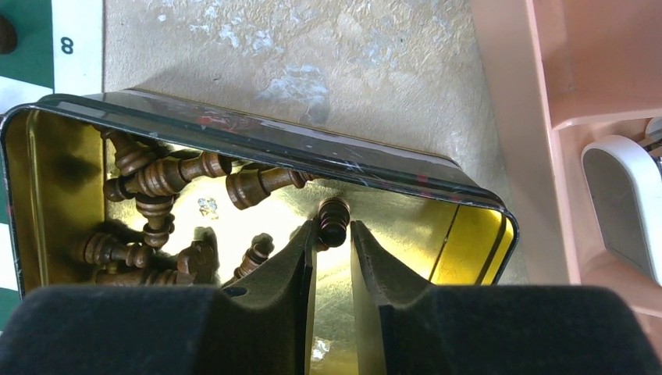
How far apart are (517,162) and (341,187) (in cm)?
8.0

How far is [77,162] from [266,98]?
82mm

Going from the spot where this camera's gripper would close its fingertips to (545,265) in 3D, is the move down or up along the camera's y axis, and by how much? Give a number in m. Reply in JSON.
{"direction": "down", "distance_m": 0.019}

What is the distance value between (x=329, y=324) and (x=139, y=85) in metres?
0.154

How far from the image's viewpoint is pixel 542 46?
13.3cm

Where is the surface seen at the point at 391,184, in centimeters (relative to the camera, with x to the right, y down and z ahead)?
(1.8, -0.3, 11.0)

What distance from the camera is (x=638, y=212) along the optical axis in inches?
4.61

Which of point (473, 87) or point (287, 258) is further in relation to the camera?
point (473, 87)

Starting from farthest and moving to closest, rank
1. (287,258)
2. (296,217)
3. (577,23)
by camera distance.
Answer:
(296,217) > (577,23) > (287,258)

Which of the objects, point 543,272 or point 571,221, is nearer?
point 571,221

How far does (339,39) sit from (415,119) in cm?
4.9

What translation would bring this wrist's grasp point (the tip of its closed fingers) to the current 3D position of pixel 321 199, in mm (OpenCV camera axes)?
(-6, -12, 17)

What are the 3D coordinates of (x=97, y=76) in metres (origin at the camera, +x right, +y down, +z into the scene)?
(-0.104, -0.050, 0.146)

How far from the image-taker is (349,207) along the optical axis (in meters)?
0.167

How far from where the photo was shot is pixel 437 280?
7.02 inches

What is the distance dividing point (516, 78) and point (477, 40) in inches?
1.28

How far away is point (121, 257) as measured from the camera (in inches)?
6.35

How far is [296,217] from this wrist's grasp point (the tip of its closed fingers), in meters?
0.028

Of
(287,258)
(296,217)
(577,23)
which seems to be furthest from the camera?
(296,217)

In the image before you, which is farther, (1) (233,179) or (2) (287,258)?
(1) (233,179)

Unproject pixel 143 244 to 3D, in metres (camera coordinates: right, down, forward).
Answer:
(-0.099, 0.027, 0.172)

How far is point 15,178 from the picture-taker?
4.29 inches

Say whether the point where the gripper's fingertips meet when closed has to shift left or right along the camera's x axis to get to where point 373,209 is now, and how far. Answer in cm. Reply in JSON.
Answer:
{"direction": "right", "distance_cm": 2.0}

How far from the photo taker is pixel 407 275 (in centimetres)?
8.6

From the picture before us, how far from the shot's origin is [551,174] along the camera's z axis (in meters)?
0.123

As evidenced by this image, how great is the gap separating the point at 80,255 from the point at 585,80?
22.6 cm

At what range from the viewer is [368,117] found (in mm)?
155
